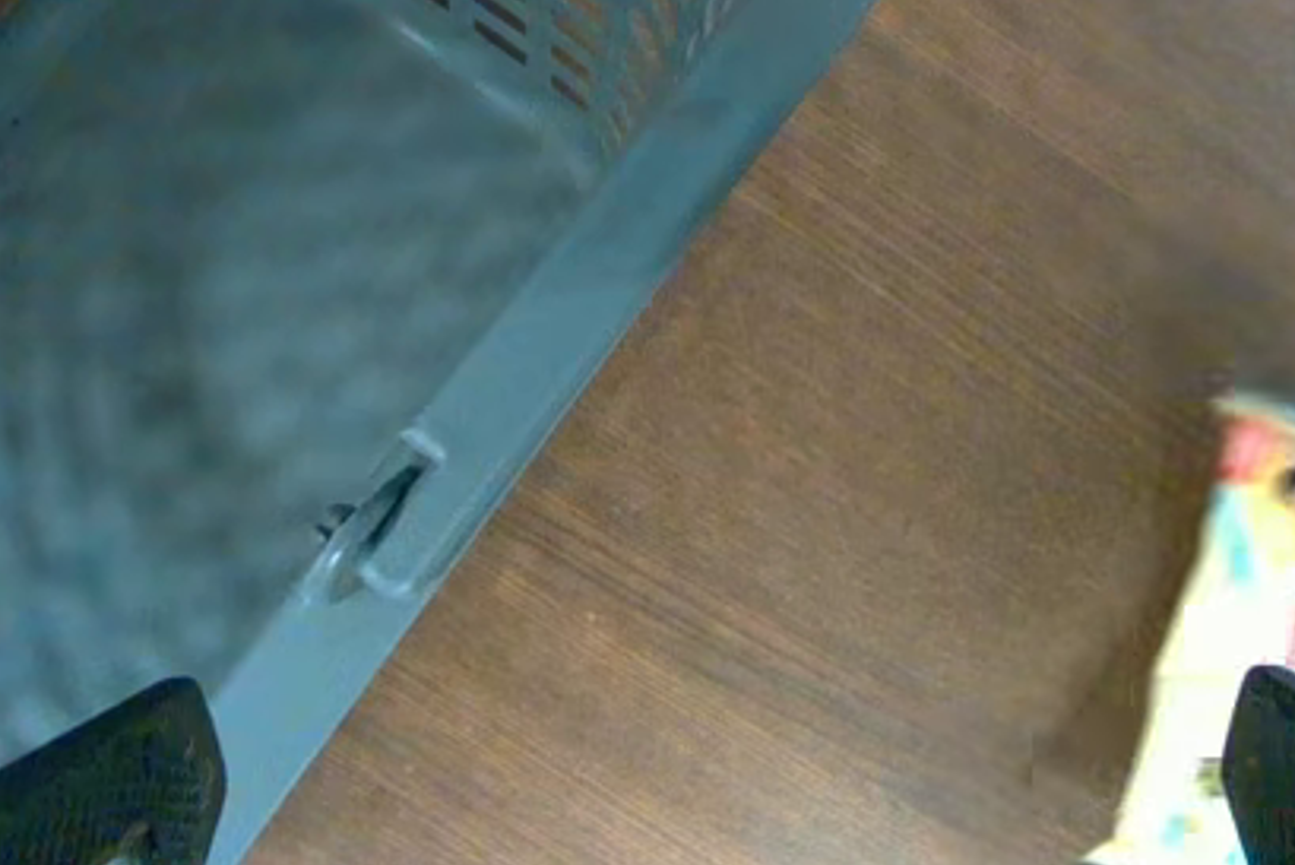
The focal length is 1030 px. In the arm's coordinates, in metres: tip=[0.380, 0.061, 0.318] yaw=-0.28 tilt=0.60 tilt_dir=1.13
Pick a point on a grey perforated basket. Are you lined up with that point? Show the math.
Grey perforated basket: pixel (254, 96)
Spot straight below the gripper: (641, 556)
Offset right in the picture ≈ -0.152 m
Offset up in the picture ≈ 0.175 m
Picture right, in the arm's axes = (cos(yaw), sin(yaw)) = (cos(-0.28), sin(-0.28)) = (0.961, -0.276)
Picture up, in the arm's axes = (-sin(yaw), cos(yaw)) = (0.276, 0.961)
Move = offset right × picture right + offset up × picture up = -0.152 × (0.961, -0.276) + 0.175 × (0.276, 0.961) = (-0.098, 0.210) m
New position = tip + move = (0.380, 0.061) + (-0.098, 0.210) = (0.282, 0.271) m
Length of the move = √((-0.098)² + 0.210²) = 0.232 m
Lined up (within 0.02 m)? 0.232 ≥ 0.02, so no
